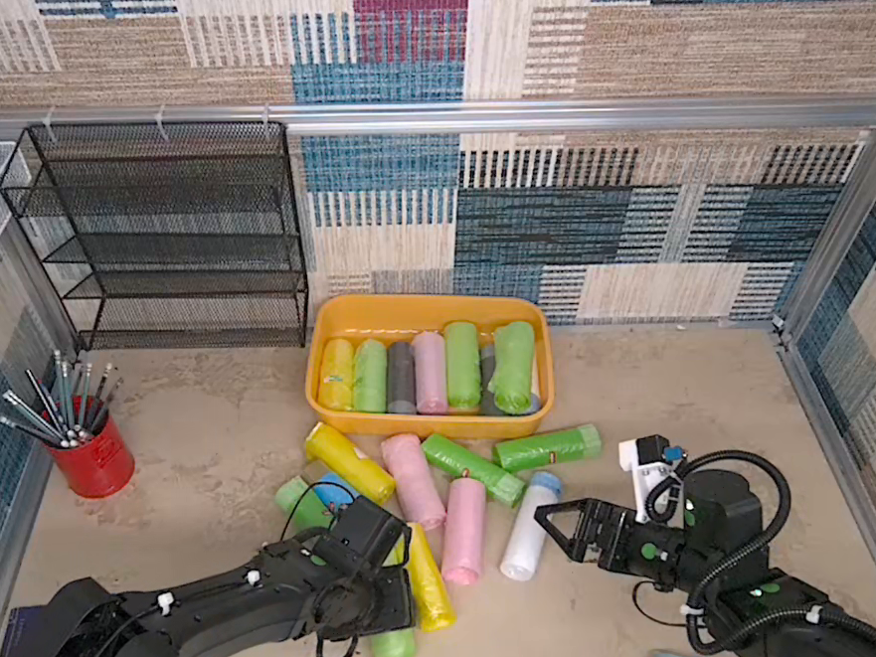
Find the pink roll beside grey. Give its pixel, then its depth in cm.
(430, 345), 115.4 cm
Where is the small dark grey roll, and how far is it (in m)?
(401, 357), 1.144 m
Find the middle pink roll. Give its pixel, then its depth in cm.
(465, 498), 99.4 cm
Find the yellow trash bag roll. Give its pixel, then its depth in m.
(337, 367), 1.130 m
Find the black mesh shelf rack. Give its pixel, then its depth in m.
(151, 234), 1.114 m
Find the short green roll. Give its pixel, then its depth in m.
(503, 484), 1.004 m
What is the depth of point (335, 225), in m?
1.12
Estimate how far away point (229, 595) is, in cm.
56.8
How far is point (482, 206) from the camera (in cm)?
109.6
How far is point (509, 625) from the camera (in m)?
0.92
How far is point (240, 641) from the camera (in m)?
0.57
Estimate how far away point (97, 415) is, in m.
1.00
